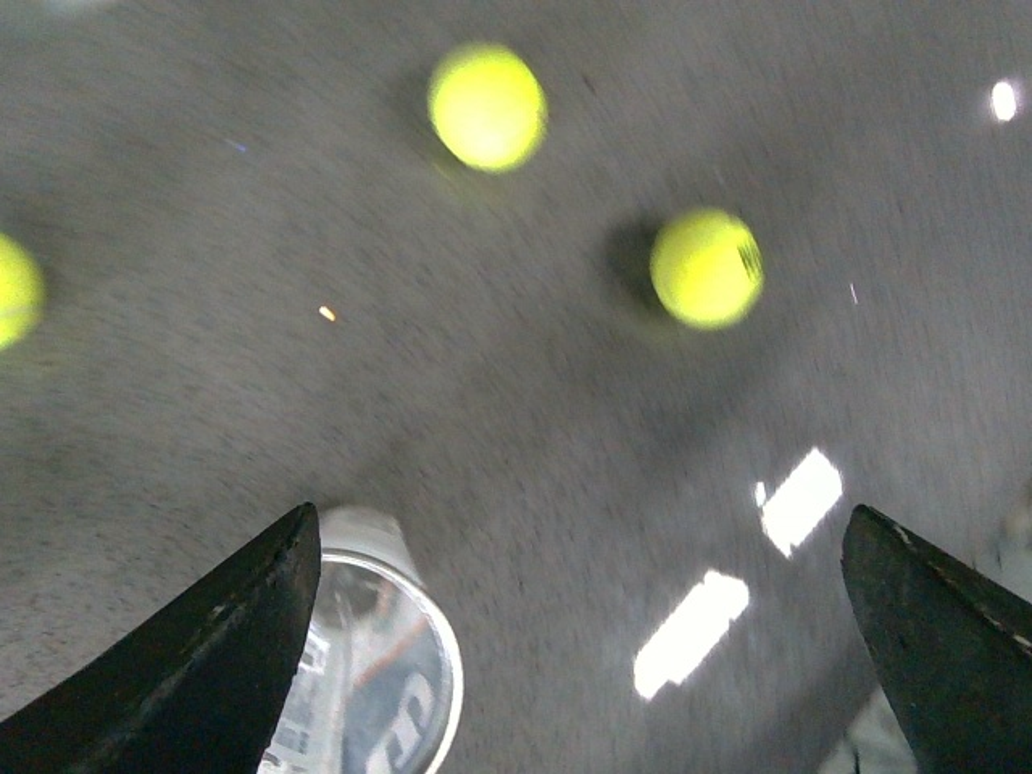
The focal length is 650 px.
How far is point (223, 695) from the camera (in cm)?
7.3
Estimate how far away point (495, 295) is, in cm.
43.5
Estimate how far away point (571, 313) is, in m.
0.445
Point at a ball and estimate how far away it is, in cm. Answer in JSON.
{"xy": [489, 108], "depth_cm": 39.2}
